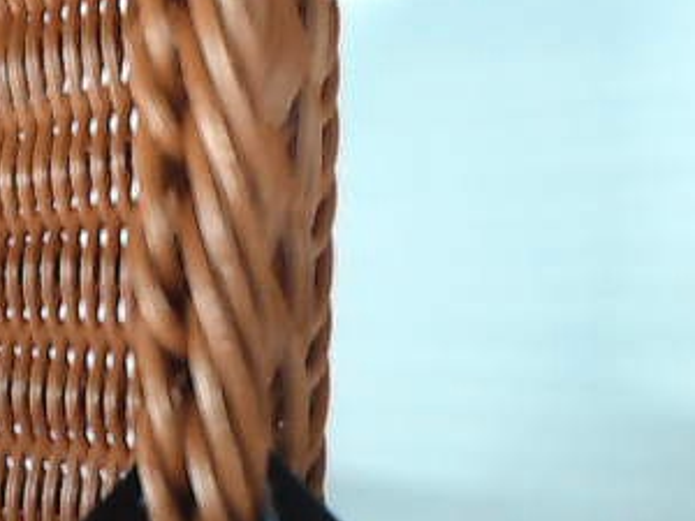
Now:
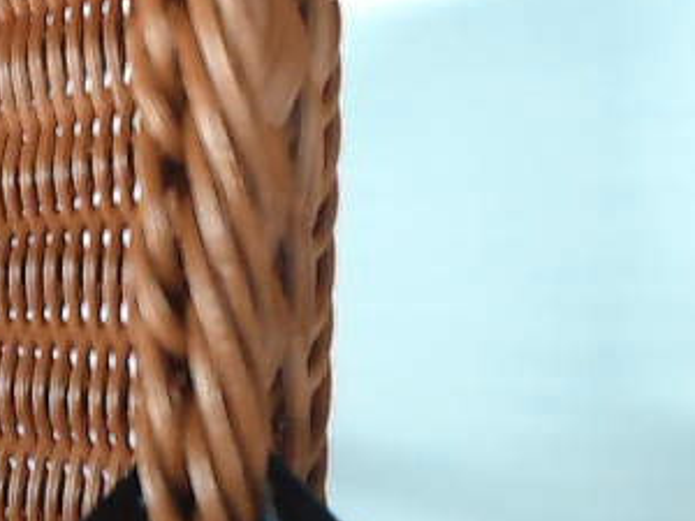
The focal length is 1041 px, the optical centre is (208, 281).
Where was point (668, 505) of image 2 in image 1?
out of view
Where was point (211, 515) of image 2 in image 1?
moved
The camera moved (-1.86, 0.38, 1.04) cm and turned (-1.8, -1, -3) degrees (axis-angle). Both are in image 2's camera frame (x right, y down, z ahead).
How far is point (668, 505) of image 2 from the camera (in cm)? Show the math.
In image 1: out of view, so can't triangulate
Depth by eye ≈ 27.0 cm
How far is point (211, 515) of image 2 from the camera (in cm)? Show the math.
In image 1: it moved, so can't triangulate
Depth by eye ≈ 10.9 cm
